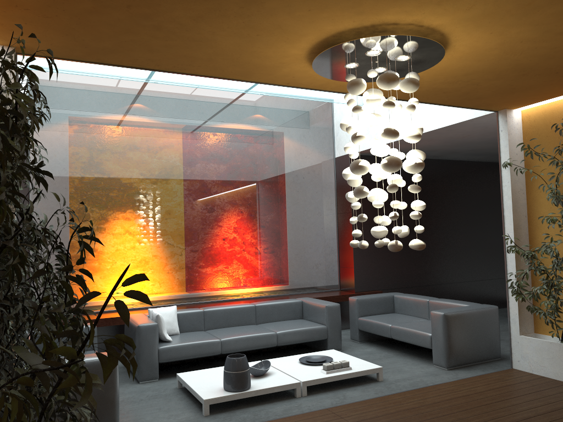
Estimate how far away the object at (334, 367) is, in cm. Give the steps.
Opposite edges: (321, 369), (349, 364)
Real span ≈ 30.4 cm
Span in pixels = √((349 − 321)² + (369 − 364)²) = 28 px
Focal length ≈ 490 px
Depth = focal length × real span ÷ span in pixels = 490 × 30.4 ÷ 28 = 532.0 cm
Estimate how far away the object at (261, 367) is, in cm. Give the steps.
Opposite edges: (250, 373), (270, 362)
Real span ≈ 23.9 cm
Span in pixels = √((270 − 250)² + (373 − 362)²) = 23 px
Depth = focal length × real span ÷ span in pixels = 490 × 23.9 ÷ 23 = 509.2 cm
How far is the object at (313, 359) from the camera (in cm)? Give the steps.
Opposite edges: (298, 360), (333, 360)
Real span ≈ 39.6 cm
Span in pixels = 333 − 298 = 35 px
Depth = focal length × real span ÷ span in pixels = 490 × 39.6 ÷ 35 = 554.4 cm
